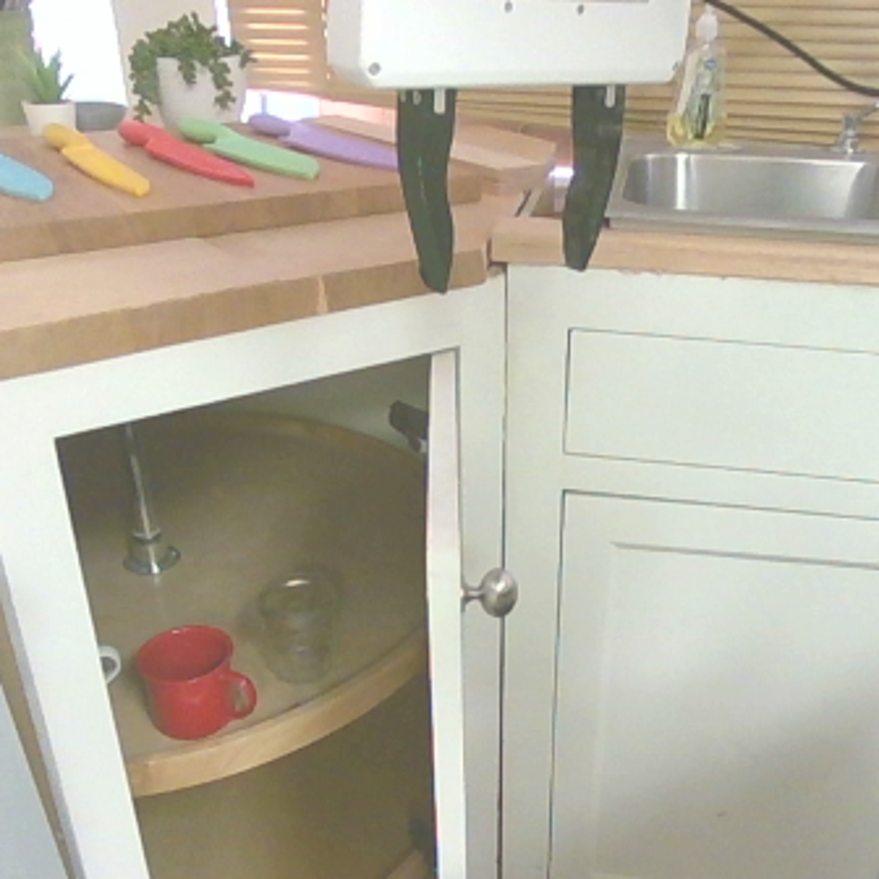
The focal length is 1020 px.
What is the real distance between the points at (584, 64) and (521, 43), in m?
0.041
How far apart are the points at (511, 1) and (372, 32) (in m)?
0.075
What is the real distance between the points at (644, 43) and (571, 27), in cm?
5.0
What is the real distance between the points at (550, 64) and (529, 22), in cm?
2.3
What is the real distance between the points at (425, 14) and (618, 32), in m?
0.115
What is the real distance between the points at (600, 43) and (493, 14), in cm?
6.7
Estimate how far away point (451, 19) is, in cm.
45.8
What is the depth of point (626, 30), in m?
0.519
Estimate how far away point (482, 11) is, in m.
0.466
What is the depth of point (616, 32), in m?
0.515
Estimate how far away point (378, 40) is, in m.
0.441
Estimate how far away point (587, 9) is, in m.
0.500
